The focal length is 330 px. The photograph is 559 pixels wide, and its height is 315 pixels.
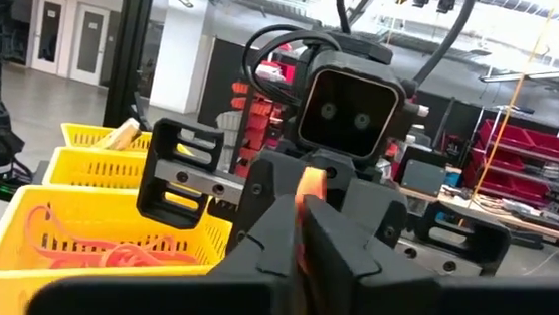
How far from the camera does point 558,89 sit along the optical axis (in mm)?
4549

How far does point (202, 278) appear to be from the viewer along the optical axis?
35 mm

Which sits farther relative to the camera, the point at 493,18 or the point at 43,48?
the point at 43,48

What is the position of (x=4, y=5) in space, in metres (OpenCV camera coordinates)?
(-0.485, -0.268, 0.538)

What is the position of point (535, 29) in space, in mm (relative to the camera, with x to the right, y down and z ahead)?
(2894, -1448, 3755)

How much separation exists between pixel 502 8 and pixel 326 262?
14.940ft

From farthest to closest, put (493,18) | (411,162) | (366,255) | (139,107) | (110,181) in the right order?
1. (493,18)
2. (411,162)
3. (139,107)
4. (110,181)
5. (366,255)

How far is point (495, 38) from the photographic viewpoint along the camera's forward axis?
401.3cm

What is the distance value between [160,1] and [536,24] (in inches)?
189.24

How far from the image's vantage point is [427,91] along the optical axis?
4676 millimetres

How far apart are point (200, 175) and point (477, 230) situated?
0.146 metres

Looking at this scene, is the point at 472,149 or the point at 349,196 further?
the point at 472,149

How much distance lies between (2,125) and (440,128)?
4689 mm

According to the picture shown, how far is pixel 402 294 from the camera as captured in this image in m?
0.043

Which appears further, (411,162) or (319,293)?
(411,162)

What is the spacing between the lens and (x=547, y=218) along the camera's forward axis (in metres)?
2.202

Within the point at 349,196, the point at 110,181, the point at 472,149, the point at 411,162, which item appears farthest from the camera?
the point at 472,149

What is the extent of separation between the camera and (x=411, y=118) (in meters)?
0.172

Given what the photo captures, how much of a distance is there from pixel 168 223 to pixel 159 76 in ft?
17.001

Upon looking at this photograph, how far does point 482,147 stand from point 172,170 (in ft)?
15.750

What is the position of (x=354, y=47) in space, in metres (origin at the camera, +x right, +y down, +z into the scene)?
(0.049, -0.072, 0.215)

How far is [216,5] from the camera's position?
183.17 inches

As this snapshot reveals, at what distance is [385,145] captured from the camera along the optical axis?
0.577 feet
